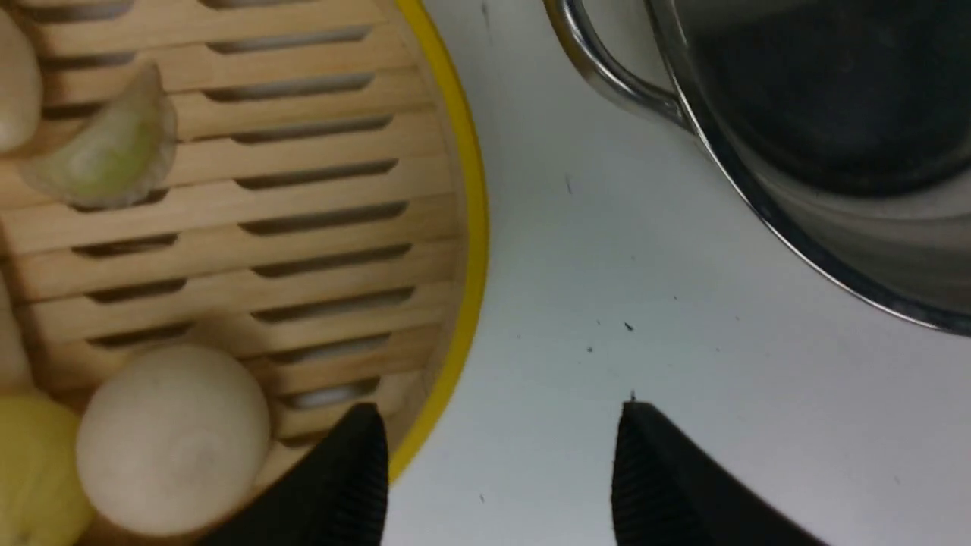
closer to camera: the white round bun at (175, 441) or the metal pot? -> white round bun
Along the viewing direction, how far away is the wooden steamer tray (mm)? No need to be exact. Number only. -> 227
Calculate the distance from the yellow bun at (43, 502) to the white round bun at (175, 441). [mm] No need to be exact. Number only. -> 40
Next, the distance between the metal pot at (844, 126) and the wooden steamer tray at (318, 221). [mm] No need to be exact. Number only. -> 217
